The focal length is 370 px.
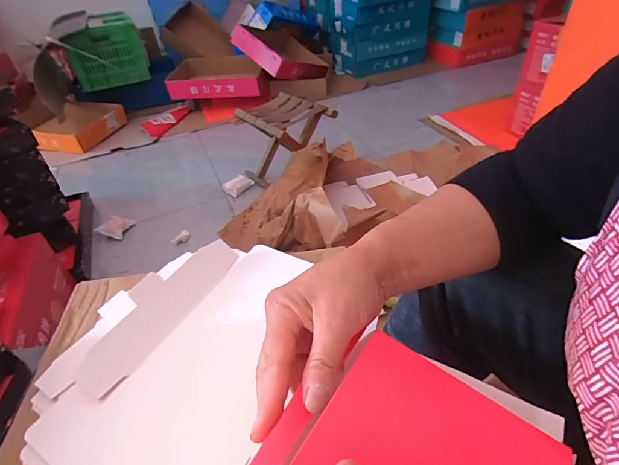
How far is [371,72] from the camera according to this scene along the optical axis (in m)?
2.260

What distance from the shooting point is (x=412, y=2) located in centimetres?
204.2

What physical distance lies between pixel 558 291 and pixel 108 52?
2.028 meters

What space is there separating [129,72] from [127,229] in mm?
977

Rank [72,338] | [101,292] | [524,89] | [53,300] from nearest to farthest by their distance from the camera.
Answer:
[72,338], [101,292], [53,300], [524,89]

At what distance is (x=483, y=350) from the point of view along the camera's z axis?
1.277 feet

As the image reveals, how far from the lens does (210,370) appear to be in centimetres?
30.9

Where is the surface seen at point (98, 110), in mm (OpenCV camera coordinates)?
(-1031, -596, 1804)

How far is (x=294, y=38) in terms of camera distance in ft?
6.732

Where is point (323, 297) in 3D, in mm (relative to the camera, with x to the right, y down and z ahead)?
(9, 42, 237)

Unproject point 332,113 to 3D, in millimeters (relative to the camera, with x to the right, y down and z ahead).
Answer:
(74, -379, 1178)

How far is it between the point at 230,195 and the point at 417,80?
1.368 metres

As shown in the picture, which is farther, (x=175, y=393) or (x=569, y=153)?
(x=175, y=393)

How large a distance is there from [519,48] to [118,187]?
2.336 metres

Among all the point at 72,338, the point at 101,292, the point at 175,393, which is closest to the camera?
the point at 175,393

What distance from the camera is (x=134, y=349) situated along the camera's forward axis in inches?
12.79

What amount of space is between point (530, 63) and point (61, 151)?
1.977 m

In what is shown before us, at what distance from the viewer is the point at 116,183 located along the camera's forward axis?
147.9 centimetres

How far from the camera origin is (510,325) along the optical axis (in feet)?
1.190

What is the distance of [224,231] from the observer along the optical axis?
3.670 feet

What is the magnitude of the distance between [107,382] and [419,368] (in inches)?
9.83

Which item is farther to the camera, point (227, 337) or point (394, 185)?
point (394, 185)
